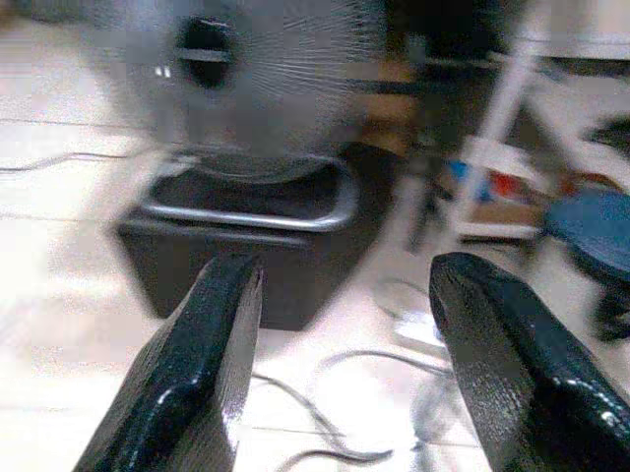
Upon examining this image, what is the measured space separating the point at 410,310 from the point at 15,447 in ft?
2.644

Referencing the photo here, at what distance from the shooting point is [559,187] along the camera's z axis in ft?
3.316

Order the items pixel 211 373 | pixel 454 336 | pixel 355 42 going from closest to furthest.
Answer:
pixel 211 373 → pixel 454 336 → pixel 355 42

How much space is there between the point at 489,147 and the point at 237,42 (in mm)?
542

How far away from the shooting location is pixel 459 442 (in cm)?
72.5

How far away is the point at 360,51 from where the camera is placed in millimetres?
509

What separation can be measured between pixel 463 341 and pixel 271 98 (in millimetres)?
530

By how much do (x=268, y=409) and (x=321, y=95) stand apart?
581mm

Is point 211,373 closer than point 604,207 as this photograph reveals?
Yes

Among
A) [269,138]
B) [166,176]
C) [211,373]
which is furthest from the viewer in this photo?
[166,176]

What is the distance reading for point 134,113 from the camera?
2.068 feet

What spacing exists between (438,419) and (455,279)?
0.774m

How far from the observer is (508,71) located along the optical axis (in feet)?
2.325

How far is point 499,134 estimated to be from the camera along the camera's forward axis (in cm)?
79.8

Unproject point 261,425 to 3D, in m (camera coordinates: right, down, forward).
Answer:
(-0.100, 0.362, 0.749)

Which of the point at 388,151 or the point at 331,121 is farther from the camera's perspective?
the point at 388,151

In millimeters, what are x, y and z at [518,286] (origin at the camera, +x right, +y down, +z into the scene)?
(38, 10, 75)

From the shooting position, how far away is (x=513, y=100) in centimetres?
76.0

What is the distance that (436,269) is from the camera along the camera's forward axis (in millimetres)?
99

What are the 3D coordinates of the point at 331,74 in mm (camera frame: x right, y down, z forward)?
(22, -212, 532)

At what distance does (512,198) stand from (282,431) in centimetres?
71.7

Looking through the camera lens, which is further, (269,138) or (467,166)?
(467,166)

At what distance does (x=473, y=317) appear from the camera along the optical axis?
79 millimetres
